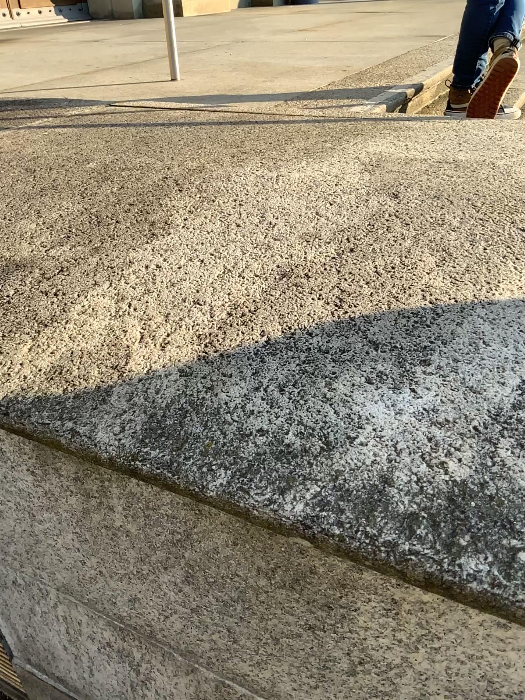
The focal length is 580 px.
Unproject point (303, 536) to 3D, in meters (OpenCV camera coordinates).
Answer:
(0.03, 0.15, 0.46)

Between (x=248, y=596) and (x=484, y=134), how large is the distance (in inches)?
45.1

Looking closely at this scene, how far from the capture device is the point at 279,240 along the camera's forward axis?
2.79ft

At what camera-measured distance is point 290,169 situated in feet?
3.76

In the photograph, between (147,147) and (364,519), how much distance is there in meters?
1.17

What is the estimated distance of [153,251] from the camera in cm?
85

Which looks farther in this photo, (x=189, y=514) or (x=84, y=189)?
(x=84, y=189)

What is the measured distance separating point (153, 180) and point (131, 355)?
0.61 metres

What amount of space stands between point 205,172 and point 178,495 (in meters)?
0.77

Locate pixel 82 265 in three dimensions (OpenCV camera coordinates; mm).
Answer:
(-254, -110, 825)

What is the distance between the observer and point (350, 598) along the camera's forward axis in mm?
644

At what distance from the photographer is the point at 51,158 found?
1.32 metres

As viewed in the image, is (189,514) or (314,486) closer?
(314,486)

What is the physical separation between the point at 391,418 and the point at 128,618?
0.68m

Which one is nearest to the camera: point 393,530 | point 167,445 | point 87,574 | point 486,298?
point 393,530

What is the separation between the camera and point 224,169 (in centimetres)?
117

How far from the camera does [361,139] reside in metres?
1.36

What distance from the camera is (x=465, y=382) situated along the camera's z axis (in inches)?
21.5

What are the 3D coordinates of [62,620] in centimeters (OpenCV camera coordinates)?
(-38, 53, 111)

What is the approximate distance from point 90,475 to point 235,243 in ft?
1.25

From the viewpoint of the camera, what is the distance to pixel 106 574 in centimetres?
92

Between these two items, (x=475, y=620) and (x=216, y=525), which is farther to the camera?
(x=216, y=525)

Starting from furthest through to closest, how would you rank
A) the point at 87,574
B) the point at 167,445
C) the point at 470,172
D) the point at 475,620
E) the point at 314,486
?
the point at 470,172 > the point at 87,574 > the point at 475,620 > the point at 167,445 > the point at 314,486
